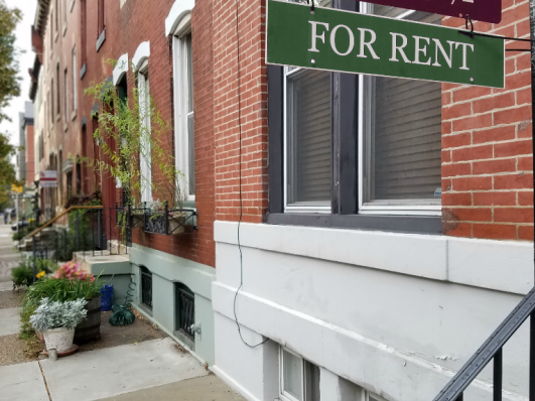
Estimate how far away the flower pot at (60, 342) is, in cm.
610.5
